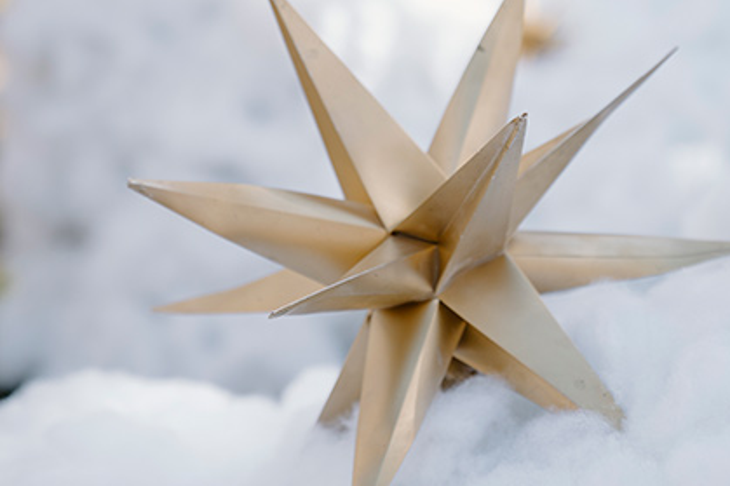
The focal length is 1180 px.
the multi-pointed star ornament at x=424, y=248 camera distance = 32.2cm
